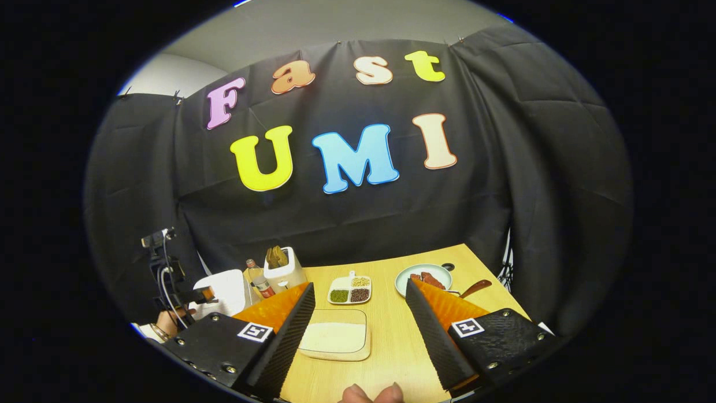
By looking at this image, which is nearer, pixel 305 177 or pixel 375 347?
pixel 375 347

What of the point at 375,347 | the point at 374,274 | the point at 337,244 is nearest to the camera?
the point at 375,347

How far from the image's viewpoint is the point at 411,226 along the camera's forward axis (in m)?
0.854

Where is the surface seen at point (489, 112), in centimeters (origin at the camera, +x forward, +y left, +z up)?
(62.9, -63.8, 50.0)

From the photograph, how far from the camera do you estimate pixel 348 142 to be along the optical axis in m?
0.766

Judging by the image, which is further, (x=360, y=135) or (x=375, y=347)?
(x=360, y=135)

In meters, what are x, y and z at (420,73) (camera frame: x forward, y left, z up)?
(0.696, -0.322, 0.753)

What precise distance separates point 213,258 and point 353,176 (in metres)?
0.996

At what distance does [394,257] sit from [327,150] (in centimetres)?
66.6

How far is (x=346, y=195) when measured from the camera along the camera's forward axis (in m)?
0.815

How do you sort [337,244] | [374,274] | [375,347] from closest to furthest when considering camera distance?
1. [375,347]
2. [374,274]
3. [337,244]

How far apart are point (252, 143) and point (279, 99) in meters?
0.272

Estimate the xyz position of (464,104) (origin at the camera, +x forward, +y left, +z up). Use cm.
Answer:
(71.5, -55.2, 57.3)

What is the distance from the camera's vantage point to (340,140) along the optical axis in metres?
0.761

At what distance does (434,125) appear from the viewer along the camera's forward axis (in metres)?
0.754

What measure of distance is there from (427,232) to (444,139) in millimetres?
522

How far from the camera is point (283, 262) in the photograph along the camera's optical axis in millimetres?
594

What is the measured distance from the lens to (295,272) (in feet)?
1.882

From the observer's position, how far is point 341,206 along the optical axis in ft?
2.708

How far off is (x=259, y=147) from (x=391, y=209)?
0.700m

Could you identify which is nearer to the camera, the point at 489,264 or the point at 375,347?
the point at 375,347

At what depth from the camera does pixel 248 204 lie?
799 millimetres

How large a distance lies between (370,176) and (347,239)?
13.89 inches
